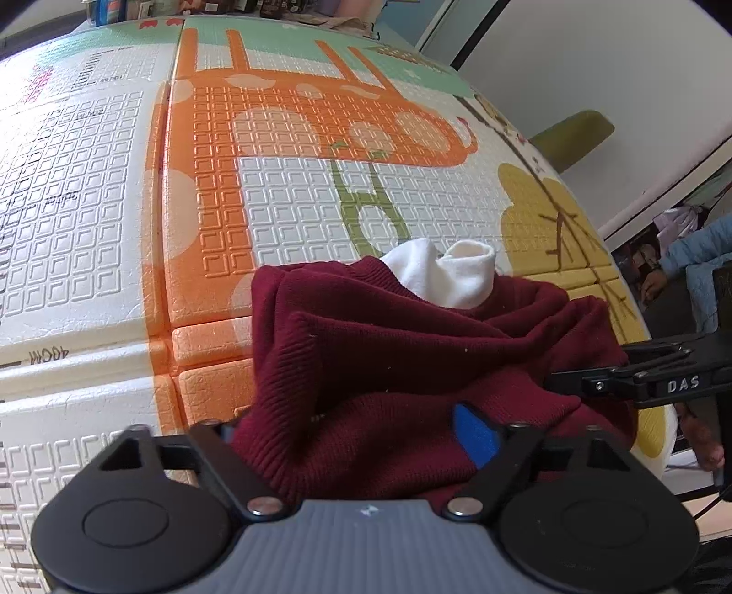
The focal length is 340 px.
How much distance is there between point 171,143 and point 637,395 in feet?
1.18

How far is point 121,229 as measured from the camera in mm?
165

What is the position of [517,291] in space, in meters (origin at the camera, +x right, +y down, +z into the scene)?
(0.108, -0.023, 0.230)

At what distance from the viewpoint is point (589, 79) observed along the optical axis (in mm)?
1049

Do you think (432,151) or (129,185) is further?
(432,151)

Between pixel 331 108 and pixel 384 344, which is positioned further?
pixel 331 108

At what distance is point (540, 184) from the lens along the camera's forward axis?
1.445 feet

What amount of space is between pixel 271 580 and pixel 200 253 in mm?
183

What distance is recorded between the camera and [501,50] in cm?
128.1

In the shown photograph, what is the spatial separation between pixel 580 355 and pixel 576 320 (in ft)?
0.09

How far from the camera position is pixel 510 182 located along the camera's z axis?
0.39 metres

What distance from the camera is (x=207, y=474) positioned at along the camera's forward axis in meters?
0.07

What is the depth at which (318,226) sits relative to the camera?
0.23 metres

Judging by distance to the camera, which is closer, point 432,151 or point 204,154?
point 204,154

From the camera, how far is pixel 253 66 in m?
0.31

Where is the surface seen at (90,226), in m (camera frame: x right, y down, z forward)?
(-0.173, -0.060, 0.155)
